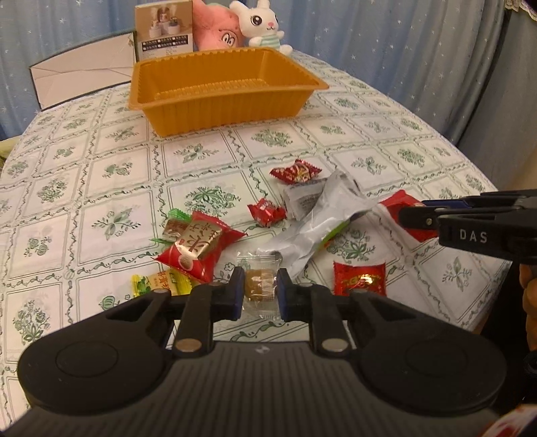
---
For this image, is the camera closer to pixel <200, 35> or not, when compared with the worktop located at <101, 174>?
No
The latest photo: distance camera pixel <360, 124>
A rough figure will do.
15 inches
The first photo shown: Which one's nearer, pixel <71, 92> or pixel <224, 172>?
Pixel <224, 172>
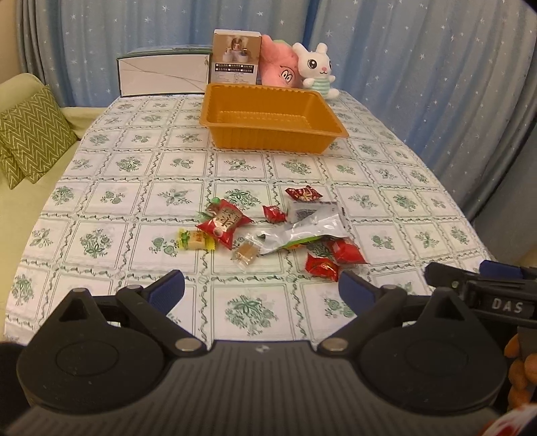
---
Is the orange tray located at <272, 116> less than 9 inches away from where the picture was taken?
No
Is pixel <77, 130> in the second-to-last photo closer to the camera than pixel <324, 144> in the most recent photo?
Yes
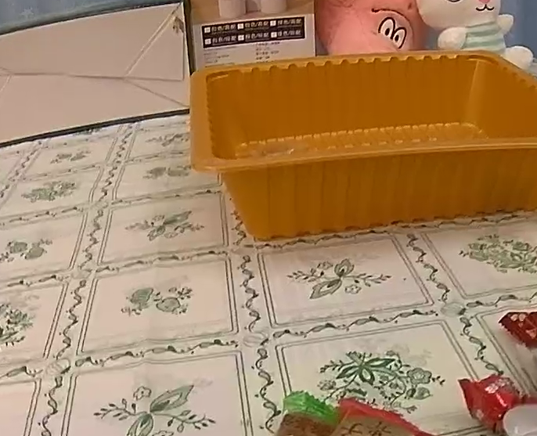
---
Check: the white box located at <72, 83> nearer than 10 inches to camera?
No
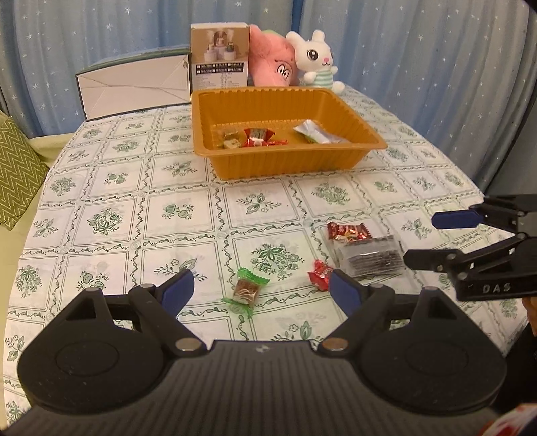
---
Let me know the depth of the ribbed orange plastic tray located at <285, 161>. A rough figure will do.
13 inches
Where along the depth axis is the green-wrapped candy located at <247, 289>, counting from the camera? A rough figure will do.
8 inches
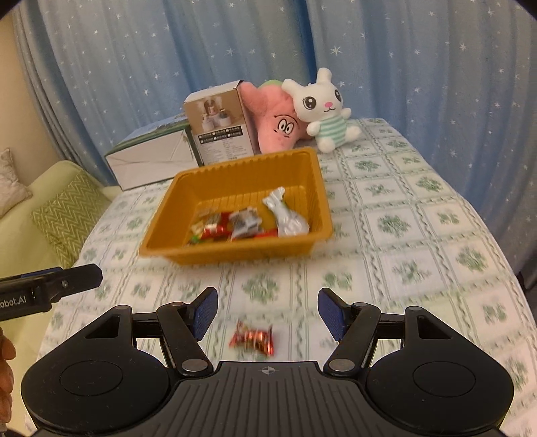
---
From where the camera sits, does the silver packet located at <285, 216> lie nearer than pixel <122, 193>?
Yes
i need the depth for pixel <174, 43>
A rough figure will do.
26 inches
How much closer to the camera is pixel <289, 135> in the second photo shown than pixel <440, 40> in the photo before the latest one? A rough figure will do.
6 inches
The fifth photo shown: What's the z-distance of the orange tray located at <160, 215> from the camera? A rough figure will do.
15 inches
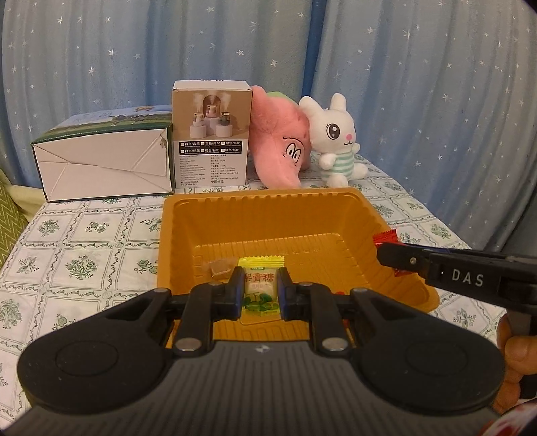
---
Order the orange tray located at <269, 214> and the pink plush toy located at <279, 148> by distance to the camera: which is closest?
The orange tray
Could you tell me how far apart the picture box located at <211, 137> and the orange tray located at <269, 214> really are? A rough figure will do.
7 inches
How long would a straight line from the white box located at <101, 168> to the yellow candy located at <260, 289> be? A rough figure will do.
15 inches
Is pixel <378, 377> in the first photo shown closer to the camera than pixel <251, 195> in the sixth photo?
Yes
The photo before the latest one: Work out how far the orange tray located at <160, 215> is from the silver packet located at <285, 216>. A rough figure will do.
8 inches
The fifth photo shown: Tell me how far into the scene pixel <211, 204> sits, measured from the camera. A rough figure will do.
19 inches
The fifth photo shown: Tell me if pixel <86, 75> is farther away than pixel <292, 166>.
Yes
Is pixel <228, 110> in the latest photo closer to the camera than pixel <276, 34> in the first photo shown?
Yes
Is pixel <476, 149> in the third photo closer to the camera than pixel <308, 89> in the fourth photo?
Yes
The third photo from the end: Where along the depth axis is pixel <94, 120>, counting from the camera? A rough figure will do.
18 inches
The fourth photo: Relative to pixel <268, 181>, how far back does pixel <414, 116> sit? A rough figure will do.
20 inches
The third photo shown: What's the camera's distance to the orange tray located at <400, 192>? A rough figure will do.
14 inches
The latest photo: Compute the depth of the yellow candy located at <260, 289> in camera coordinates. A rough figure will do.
5 inches
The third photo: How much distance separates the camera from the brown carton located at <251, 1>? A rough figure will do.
23 inches
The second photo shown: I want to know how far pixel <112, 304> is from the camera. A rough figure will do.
3 inches
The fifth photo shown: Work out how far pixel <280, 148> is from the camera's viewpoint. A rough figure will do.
20 inches
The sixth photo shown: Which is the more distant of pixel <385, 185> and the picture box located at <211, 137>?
Pixel <385, 185>
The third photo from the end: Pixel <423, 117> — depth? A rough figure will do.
34 inches
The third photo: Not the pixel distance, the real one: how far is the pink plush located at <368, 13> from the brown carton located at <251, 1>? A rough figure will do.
5 inches
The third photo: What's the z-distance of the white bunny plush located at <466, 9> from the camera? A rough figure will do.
23 inches
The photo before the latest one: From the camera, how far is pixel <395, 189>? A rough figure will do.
16 inches
